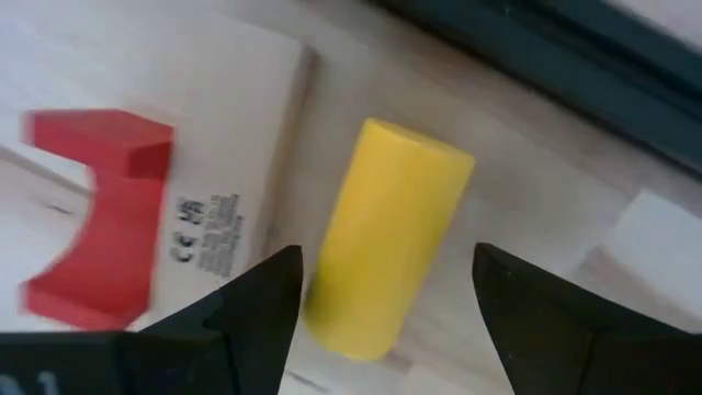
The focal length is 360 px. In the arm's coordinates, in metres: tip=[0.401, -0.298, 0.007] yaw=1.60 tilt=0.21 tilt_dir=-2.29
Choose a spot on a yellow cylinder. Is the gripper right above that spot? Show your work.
Yellow cylinder: pixel (389, 235)
Spot straight below the gripper: (388, 260)
Offset right in the picture ≈ 0.001 m
Offset up in the picture ≈ 0.015 m
Picture right, in the arm's axes = (cos(yaw), sin(yaw)) = (cos(1.60), sin(1.60)) = (-0.029, 1.000)
Picture up, in the arm's axes = (-sin(yaw), cos(yaw)) = (-1.000, -0.029)
Move = offset right · picture right + offset up · picture up = 0.001 · (-0.029, 1.000) + 0.015 · (-1.000, -0.029) = (-0.015, 0.001) m
New position = tip + move = (0.401, -0.298) + (-0.015, 0.001) = (0.386, -0.297) m
Distance to move = √((-0.015)² + 0.001²) = 0.015 m
Lined up (within 0.02 m)? 0.015 < 0.02, so yes
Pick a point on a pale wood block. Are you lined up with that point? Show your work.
Pale wood block: pixel (236, 165)
Spot straight below the gripper: (388, 260)
Offset right in the picture ≈ -0.042 m
Offset up in the picture ≈ 0.029 m
Picture right, in the arm's axes = (cos(yaw), sin(yaw)) = (cos(1.60), sin(1.60)) = (-0.029, 1.000)
Picture up, in the arm's axes = (-sin(yaw), cos(yaw)) = (-1.000, -0.029)
Move = offset right · picture right + offset up · picture up = -0.042 · (-0.029, 1.000) + 0.029 · (-1.000, -0.029) = (-0.028, -0.043) m
New position = tip + move = (0.401, -0.298) + (-0.028, -0.043) = (0.373, -0.341) m
Distance to move = √((-0.028)² + (-0.043)²) = 0.051 m
Lined up (within 0.02 m)? 0.051 ≥ 0.02, so no
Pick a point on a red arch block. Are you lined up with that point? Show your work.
Red arch block: pixel (93, 221)
Spot straight below the gripper: (388, 260)
Offset right in the picture ≈ -0.092 m
Offset up in the picture ≈ 0.011 m
Picture right, in the arm's axes = (cos(yaw), sin(yaw)) = (cos(1.60), sin(1.60)) = (-0.029, 1.000)
Picture up, in the arm's axes = (-sin(yaw), cos(yaw)) = (-1.000, -0.029)
Move = offset right · picture right + offset up · picture up = -0.092 · (-0.029, 1.000) + 0.011 · (-1.000, -0.029) = (-0.008, -0.092) m
New position = tip + move = (0.401, -0.298) + (-0.008, -0.092) = (0.393, -0.390) m
Distance to move = √((-0.008)² + (-0.092)²) = 0.092 m
Lined up (within 0.02 m)? 0.092 ≥ 0.02, so no
